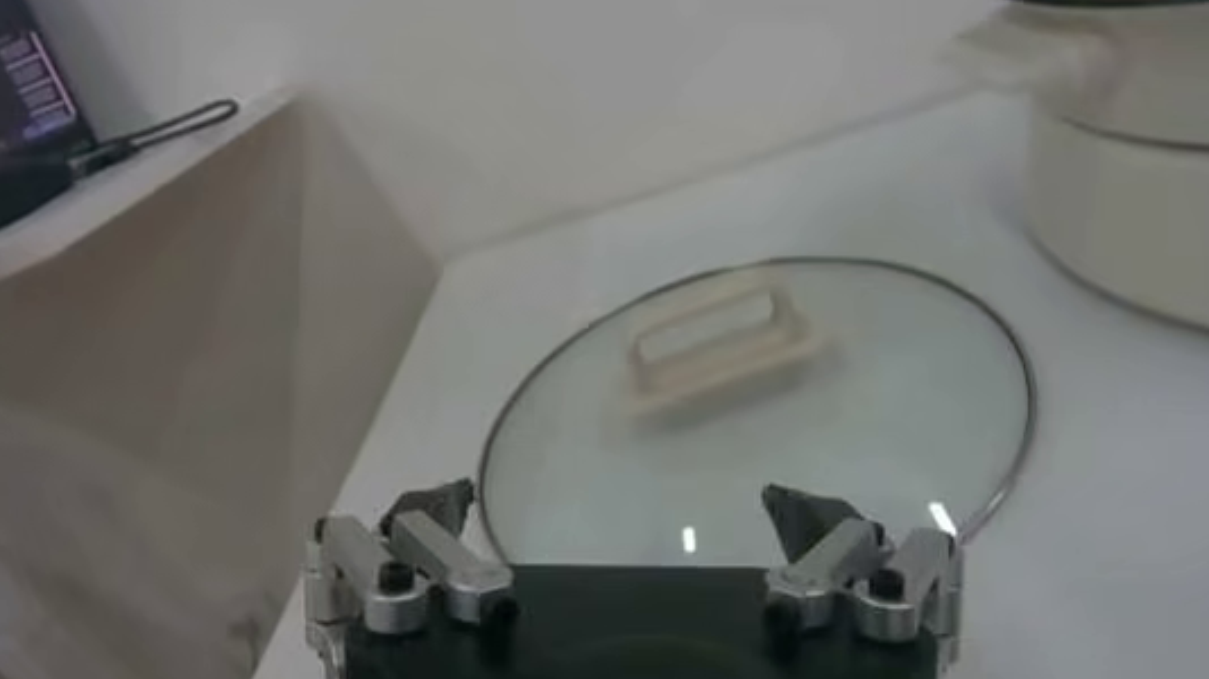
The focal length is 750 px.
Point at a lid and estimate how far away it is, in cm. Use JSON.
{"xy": [818, 374], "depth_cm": 38.9}
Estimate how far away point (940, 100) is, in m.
0.630
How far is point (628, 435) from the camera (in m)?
0.397
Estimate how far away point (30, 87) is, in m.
0.617
